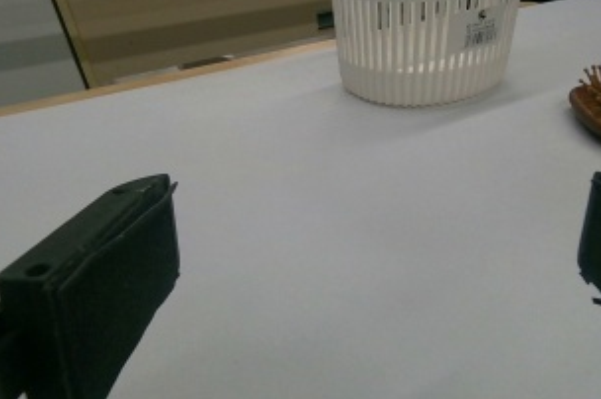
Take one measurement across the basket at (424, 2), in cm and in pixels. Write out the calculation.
Actual span ≈ 13.8 cm
Edges: (335, 16), (515, 16)
Span in pixels = 515 - 335 = 180 px
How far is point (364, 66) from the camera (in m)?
0.34
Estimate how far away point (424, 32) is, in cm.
30.4
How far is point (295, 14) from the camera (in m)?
1.54
